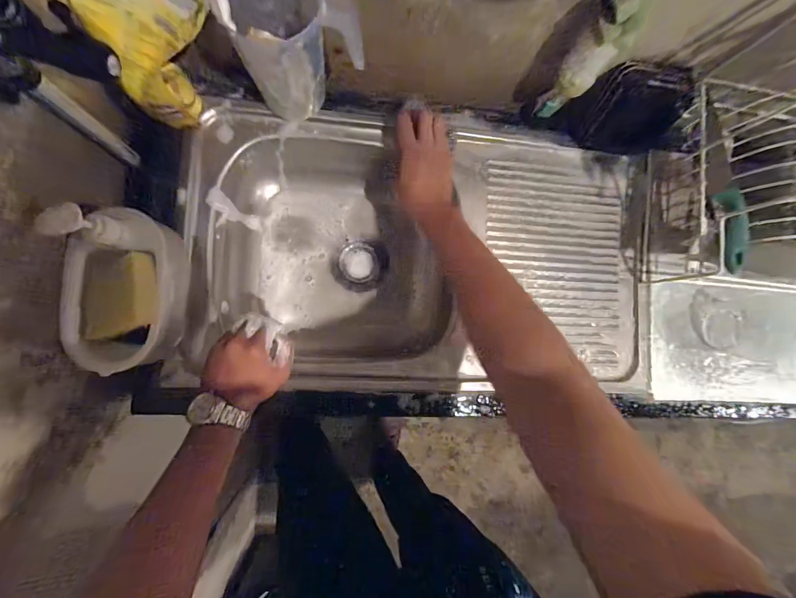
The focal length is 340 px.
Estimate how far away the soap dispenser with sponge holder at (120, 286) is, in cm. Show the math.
Edge pixels: (110, 207), (110, 375)
Actual size ≈ 20.3 cm
Size in pixels = 375 - 207 = 168 px
Depth = focal length · actual size / size in pixels = 340 · 20.3 / 168 = 41.1 cm
